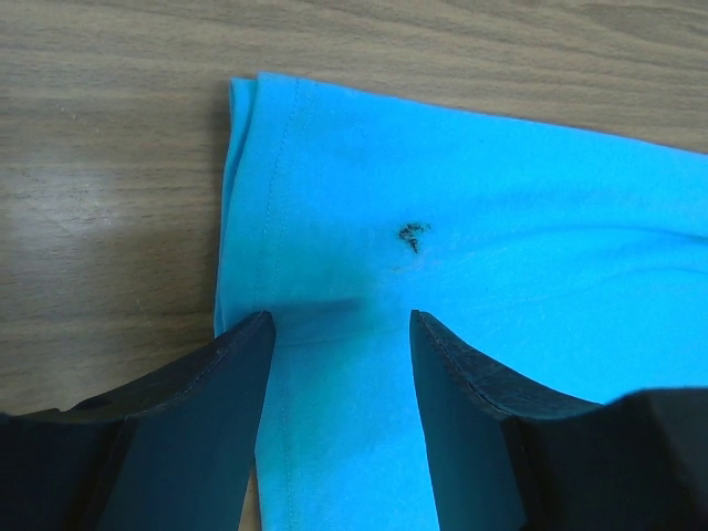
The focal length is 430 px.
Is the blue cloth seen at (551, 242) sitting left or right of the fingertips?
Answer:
For the blue cloth, it's right.
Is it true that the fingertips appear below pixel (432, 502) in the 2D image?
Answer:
No.
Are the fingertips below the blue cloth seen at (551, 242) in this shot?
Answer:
Yes.
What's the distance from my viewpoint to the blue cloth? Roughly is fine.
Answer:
Close to 8 inches.
